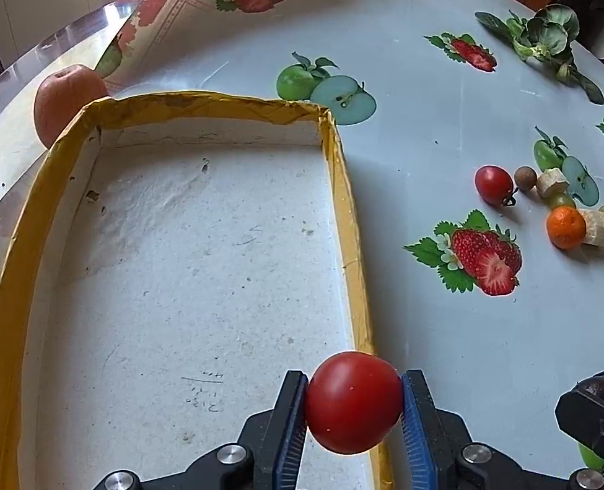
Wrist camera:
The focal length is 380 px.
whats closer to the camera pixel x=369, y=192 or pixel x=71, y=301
Pixel x=71, y=301

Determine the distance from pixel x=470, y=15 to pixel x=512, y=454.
20.3 inches

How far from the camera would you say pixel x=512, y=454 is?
6.7 inches

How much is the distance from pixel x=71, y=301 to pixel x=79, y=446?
3.4 inches

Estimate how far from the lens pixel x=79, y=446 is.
6.2 inches

